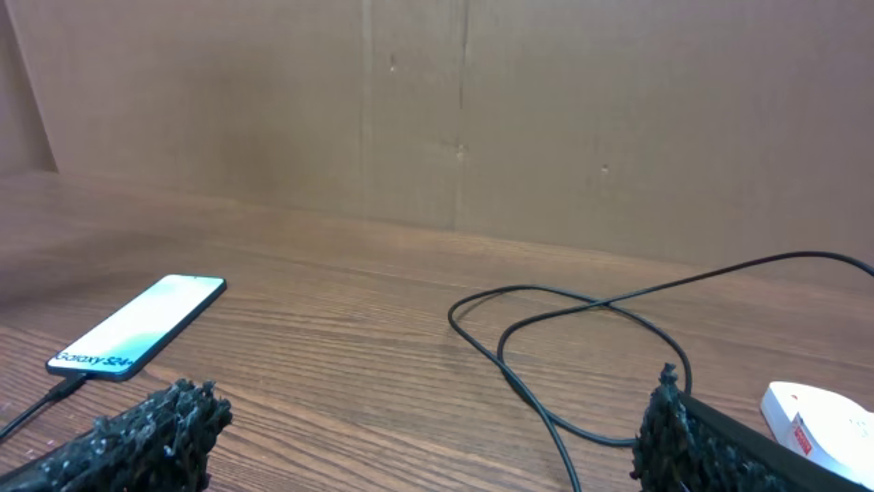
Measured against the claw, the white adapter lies right.
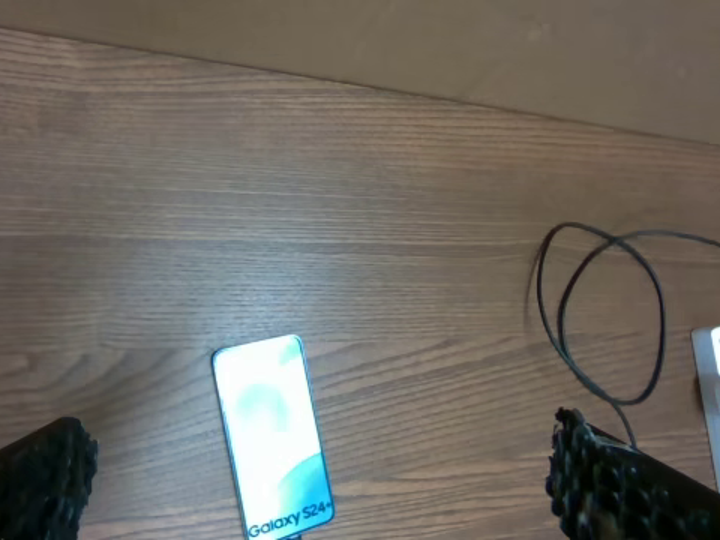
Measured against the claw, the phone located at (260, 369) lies left.
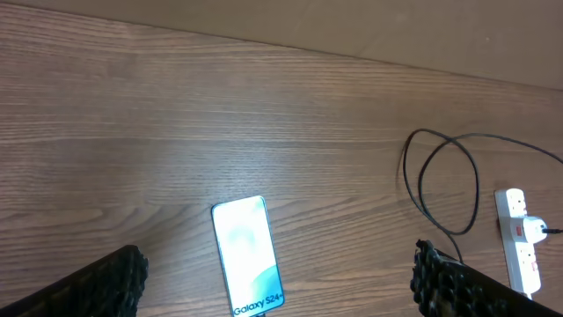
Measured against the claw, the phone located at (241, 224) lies left.
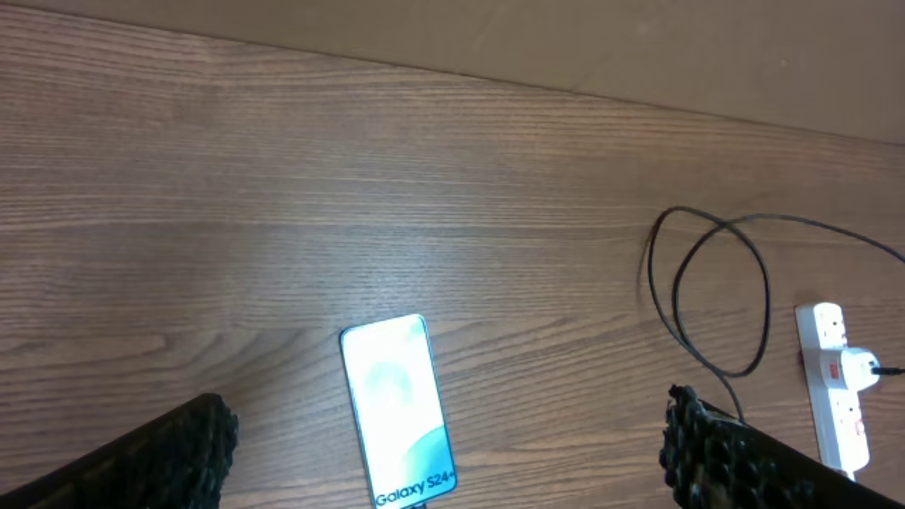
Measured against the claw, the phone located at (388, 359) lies left.
